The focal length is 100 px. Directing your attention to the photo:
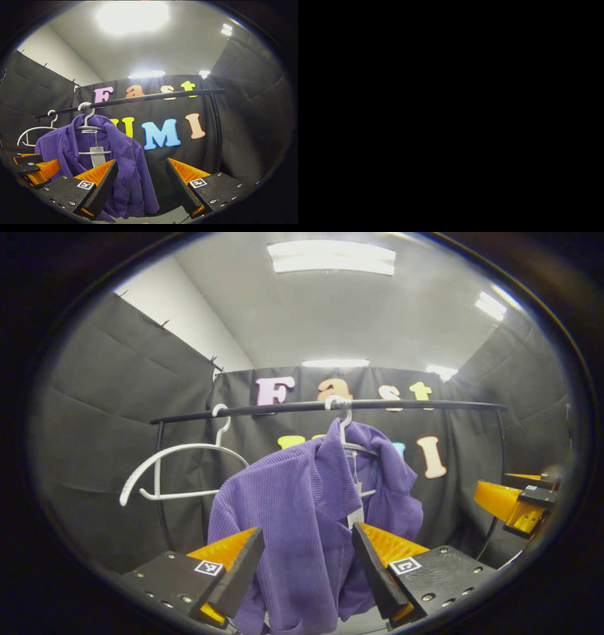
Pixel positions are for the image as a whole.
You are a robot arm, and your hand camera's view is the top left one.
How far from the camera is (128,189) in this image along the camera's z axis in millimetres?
229

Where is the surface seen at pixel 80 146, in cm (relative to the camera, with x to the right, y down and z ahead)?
(-22.1, 12.7, 24.8)

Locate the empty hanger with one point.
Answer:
(34, 134)

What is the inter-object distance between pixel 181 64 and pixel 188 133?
2.43 metres

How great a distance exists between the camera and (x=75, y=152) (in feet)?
0.61

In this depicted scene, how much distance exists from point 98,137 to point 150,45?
2311mm

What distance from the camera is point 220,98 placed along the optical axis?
0.80 m

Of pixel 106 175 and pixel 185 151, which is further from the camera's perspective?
pixel 185 151

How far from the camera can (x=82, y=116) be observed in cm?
26.5

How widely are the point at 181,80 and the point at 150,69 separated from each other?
176.0 centimetres

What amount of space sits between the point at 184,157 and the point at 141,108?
0.70 meters

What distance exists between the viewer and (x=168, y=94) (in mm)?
265

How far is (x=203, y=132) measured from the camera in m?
0.86

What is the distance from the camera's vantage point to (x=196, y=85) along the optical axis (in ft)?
3.74

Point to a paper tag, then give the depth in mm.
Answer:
[97, 155], 267 mm

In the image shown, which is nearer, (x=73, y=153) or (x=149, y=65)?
(x=73, y=153)

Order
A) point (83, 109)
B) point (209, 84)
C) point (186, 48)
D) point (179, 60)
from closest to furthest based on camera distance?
point (83, 109), point (209, 84), point (186, 48), point (179, 60)

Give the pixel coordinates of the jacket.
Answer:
(115,155)

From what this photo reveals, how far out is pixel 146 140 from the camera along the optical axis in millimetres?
895

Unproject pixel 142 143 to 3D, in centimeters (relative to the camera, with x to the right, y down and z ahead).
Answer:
(-5.3, 33.0, 88.8)
